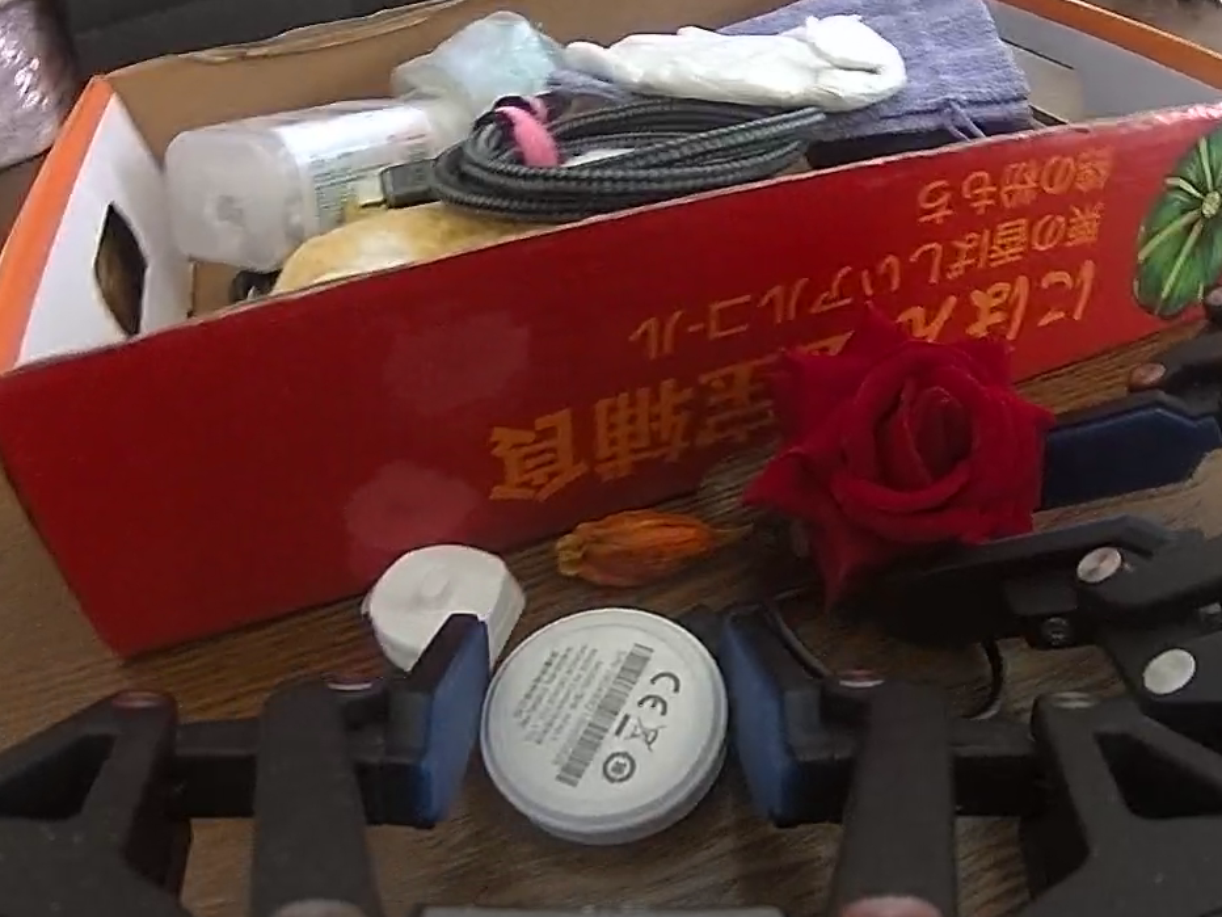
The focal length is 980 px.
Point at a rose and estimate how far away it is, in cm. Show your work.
Position in the image: (915, 442)
Opposite edges: (747, 492), (1020, 395)
Span in pixels = sqrt((1020 - 747)**2 + (492 - 395)**2) = 290 px
Actual span ~ 5.3 cm
Distance from the camera = focal length * actual span / span in pixels = 980 * 5.3 / 290 = 17.9 cm
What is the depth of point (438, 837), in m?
0.145
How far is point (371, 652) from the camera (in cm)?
18.1
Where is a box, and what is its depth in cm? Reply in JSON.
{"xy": [209, 466], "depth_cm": 16.1}
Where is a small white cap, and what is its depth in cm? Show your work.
Position in the image: (428, 585)
Opposite edges: (366, 612), (523, 600)
Span in pixels = sqrt((523 - 366)**2 + (612 - 600)**2) = 157 px
Actual span ~ 3.0 cm
Distance from the camera = focal length * actual span / span in pixels = 980 * 3.0 / 157 = 18.7 cm
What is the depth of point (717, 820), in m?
0.144
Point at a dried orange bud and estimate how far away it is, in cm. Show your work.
Position in the image: (624, 550)
Opposite edges: (556, 549), (719, 549)
Span in pixels = 719 - 556 = 163 px
Actual span ~ 3.2 cm
Distance from the camera = focal length * actual span / span in pixels = 980 * 3.2 / 163 = 19.2 cm
